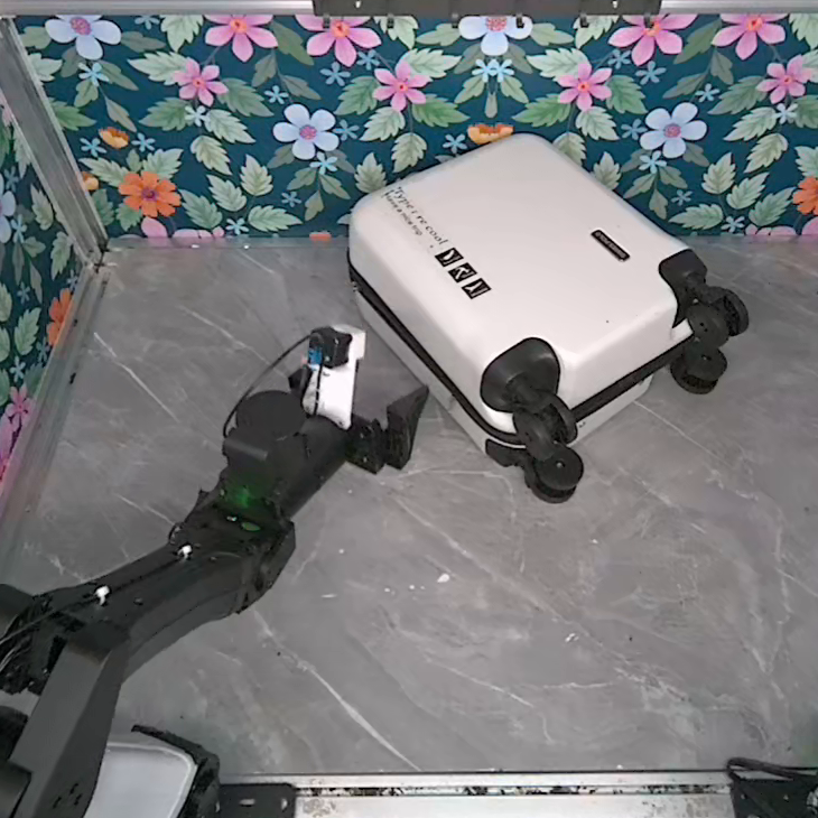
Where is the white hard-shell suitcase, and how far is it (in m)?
(521, 279), 0.901 m
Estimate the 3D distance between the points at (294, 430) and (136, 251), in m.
0.687
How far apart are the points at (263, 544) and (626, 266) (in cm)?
50.1
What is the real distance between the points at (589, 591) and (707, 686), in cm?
14.7
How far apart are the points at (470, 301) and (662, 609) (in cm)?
39.1
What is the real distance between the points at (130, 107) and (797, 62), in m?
0.856
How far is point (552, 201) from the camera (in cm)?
99.4
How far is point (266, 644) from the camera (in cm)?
86.0
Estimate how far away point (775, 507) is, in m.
0.960
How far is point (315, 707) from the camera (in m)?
0.821
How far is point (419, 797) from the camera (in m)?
0.782
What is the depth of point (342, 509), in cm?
95.7
